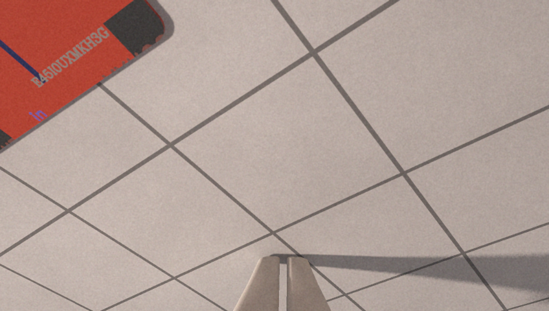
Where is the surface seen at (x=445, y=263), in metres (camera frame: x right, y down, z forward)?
(0.051, 0.032, 0.126)

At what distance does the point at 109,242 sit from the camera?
0.402 feet

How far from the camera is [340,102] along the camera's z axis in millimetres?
89

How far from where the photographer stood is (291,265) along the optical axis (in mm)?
121

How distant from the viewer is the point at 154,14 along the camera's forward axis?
76 millimetres

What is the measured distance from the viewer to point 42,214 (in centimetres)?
11.5

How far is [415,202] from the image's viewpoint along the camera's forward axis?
0.356ft

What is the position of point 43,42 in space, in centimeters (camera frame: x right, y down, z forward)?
(-4.4, -2.2, 8.0)

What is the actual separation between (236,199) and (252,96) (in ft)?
0.106

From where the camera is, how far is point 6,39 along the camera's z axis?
3.14 inches

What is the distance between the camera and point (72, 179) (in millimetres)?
105

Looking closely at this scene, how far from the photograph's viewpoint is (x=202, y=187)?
0.106 m

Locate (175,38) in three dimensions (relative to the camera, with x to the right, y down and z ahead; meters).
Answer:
(-0.019, -0.022, 0.080)
